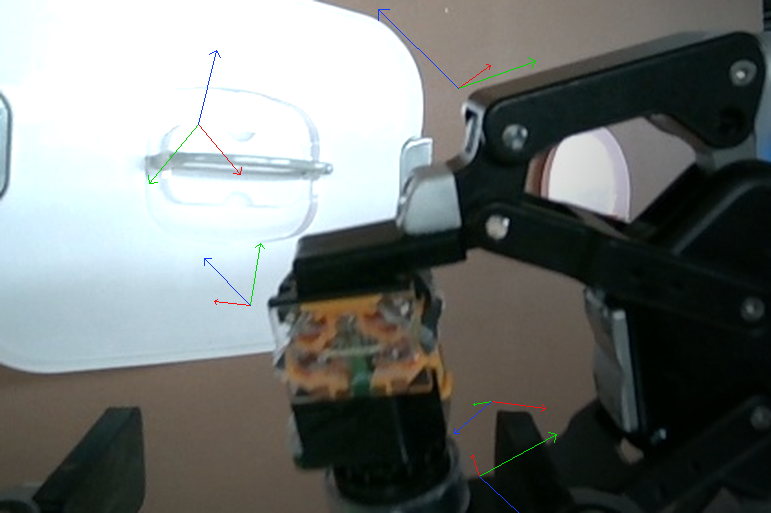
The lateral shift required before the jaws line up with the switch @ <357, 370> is 0.9cm right.
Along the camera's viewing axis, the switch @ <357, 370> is 15.7cm out.
